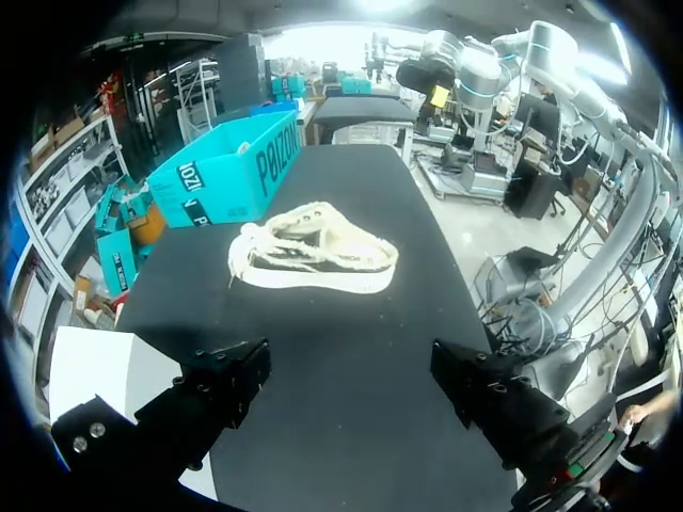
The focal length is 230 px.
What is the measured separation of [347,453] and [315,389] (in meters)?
0.091

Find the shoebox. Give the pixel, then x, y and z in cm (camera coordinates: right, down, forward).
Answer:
[229, 172], at (-21.1, -16.0, 34.9)

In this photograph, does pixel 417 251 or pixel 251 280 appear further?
pixel 417 251

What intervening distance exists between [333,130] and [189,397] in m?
1.428

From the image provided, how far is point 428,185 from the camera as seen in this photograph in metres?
1.838

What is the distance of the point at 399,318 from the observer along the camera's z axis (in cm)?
30.7

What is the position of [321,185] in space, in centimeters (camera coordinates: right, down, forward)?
(-6.3, -19.3, 55.8)

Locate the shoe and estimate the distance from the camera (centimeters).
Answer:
(316, 253), 26.5 centimeters

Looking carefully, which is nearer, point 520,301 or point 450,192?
point 520,301

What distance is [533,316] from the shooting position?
0.704m

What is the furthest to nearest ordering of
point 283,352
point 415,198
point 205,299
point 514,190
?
point 514,190, point 415,198, point 205,299, point 283,352

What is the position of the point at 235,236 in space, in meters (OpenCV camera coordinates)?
(-0.228, -0.049, 0.425)

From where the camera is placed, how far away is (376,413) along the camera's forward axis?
219 millimetres

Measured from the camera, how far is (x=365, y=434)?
0.202 m

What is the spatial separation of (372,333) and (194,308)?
29.1 cm

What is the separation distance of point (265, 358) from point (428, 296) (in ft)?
0.949

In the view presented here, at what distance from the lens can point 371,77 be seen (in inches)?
104.04

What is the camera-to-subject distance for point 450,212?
61.90 inches

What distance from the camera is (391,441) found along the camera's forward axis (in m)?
0.194
